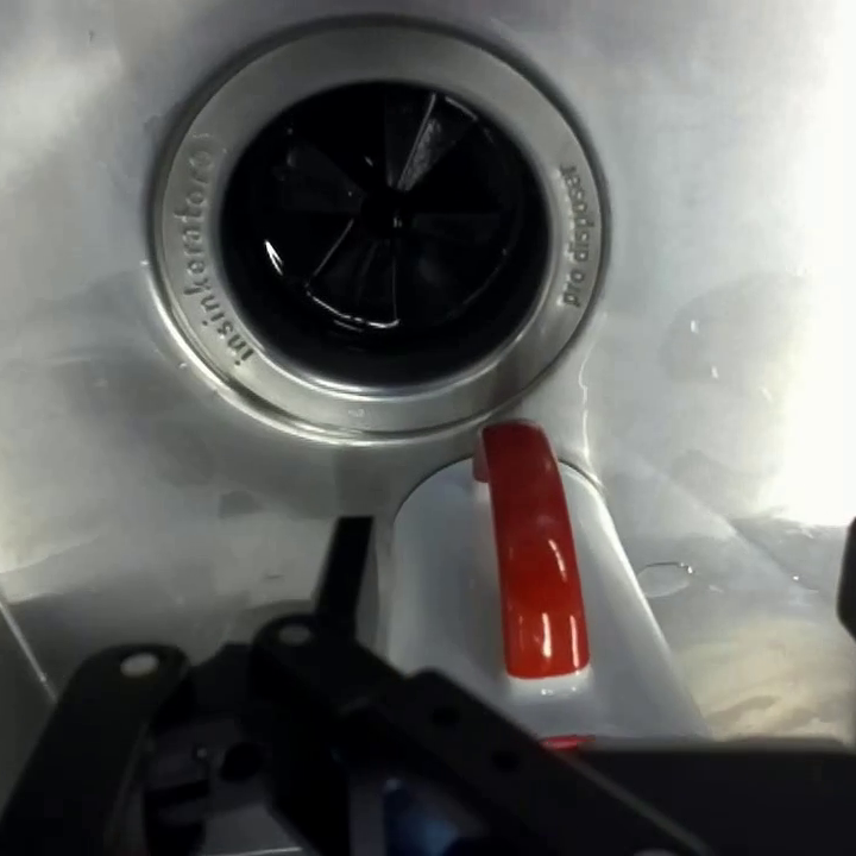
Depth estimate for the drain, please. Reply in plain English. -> 0.244m or so.
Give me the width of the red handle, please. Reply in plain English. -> Approximately 0.016m.
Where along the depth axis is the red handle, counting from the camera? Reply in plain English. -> The camera is 0.176m from the red handle.
